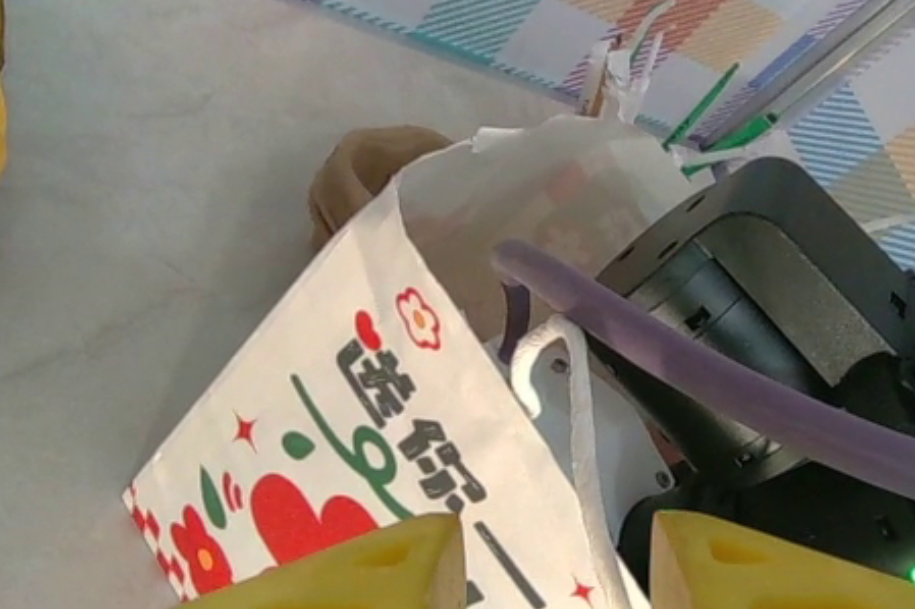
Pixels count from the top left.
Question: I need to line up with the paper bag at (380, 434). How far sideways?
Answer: left by 5.0 cm

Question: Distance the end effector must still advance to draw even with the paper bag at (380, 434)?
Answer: approximately 11.8 cm

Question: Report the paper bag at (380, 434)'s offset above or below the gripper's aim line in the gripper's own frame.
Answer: down by 7.7 cm

